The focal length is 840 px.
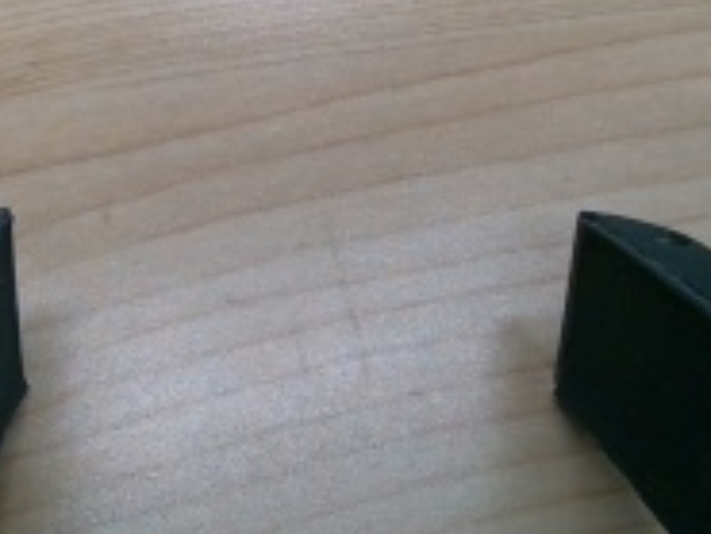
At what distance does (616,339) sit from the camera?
89 millimetres

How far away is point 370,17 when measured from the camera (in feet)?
0.44

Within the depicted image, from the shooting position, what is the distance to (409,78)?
0.427ft

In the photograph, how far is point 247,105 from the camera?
0.12 m

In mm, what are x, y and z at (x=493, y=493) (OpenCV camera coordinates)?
(16, 27, 104)

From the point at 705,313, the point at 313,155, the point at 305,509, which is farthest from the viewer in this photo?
the point at 313,155

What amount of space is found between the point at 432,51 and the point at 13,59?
0.07 meters

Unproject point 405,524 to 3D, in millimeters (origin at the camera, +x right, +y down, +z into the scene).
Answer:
(5, 30, 101)

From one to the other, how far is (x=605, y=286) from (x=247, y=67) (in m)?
0.06

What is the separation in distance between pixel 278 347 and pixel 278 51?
0.05 m

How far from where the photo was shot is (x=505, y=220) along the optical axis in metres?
0.12

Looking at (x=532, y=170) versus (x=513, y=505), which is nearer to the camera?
(x=513, y=505)

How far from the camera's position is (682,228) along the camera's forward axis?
0.12 meters

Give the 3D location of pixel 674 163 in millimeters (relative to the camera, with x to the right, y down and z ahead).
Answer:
(46, -15, 130)

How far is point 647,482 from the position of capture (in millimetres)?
85

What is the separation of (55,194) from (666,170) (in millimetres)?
88

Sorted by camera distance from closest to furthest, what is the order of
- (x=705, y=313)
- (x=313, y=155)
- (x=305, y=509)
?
(x=705, y=313) → (x=305, y=509) → (x=313, y=155)

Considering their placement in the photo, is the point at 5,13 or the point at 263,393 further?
the point at 5,13

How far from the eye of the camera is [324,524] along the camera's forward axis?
0.10m

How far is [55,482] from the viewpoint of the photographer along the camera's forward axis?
96 millimetres

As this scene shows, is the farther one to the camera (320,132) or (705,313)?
(320,132)
